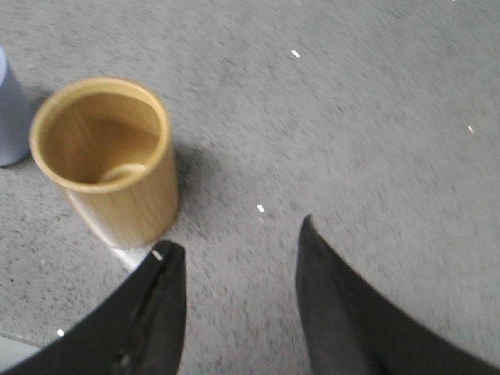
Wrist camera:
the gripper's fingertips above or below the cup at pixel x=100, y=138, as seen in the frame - Below.
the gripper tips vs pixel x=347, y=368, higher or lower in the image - Higher.
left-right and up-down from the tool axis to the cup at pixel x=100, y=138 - 4.1 inches to the left / 1.6 inches down.
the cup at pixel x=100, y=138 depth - 13.3 inches.
